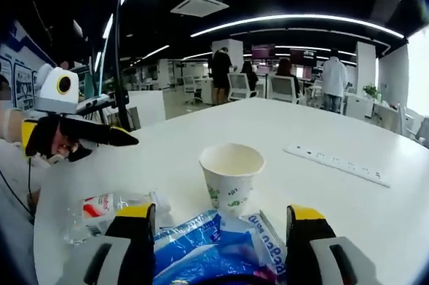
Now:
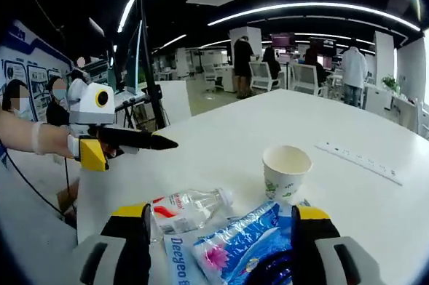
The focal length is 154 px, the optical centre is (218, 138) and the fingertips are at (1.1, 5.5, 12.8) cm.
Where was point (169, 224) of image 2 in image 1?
[94, 225]
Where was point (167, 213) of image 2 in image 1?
[93, 212]
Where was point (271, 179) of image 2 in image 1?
[210, 183]
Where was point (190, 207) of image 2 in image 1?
[115, 208]
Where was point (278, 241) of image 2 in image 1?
[216, 261]
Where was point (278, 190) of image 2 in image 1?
[221, 197]
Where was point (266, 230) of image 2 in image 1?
[200, 246]
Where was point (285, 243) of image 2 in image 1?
[225, 265]
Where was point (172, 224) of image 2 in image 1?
[97, 225]
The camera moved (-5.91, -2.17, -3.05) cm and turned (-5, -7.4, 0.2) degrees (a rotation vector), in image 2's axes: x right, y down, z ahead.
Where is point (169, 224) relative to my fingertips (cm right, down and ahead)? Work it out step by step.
Same point in image 1: (94, 225)
Lens distortion: too large to triangulate
Depth by eye ≈ 16.3 cm
Right of the camera ≈ -6.1 cm
Down from the camera ≈ 10.6 cm
Offset = (right, down, depth) - fingertips = (-6.1, 10.6, 16.3) - (1.1, 5.5, 12.8) = (-7.2, 5.1, 3.5) cm
Would closing now pinch that exact spot? no
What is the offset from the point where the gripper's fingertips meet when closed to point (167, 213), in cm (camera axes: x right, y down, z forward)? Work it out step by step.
Same point in image 1: (93, 212)
Lens distortion: too large to triangulate
Depth by eye ≈ 16.9 cm
Right of the camera ≈ -6.4 cm
Down from the camera ≈ 9.3 cm
Offset = (right, down, depth) - fingertips = (-6.4, 9.3, 16.9) - (1.1, 5.5, 12.8) = (-7.5, 3.8, 4.1) cm
Would closing now pinch that exact spot? no
